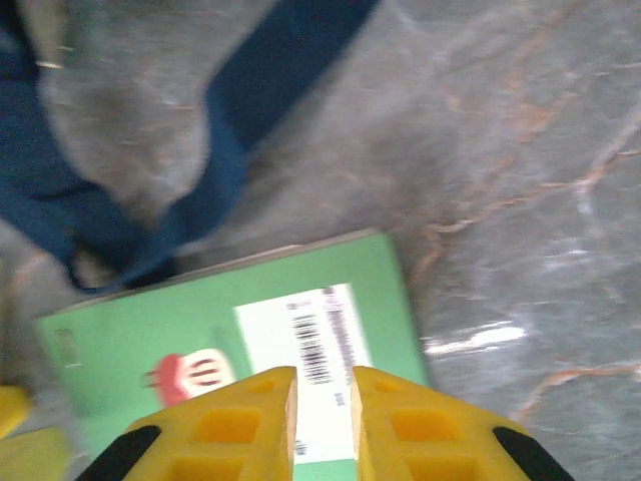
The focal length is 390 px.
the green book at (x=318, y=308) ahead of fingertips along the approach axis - 4.1cm
